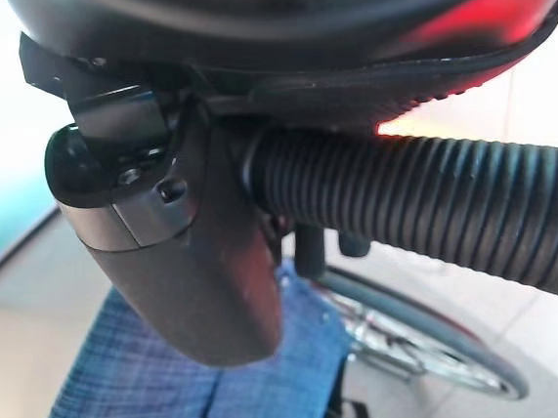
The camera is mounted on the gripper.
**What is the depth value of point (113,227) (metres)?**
About 0.053 m.

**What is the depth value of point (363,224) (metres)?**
About 0.063 m.

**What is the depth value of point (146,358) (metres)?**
About 0.148 m.

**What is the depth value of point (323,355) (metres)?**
About 0.328 m.

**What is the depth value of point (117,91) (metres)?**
About 0.053 m.

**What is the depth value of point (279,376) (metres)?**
About 0.245 m.

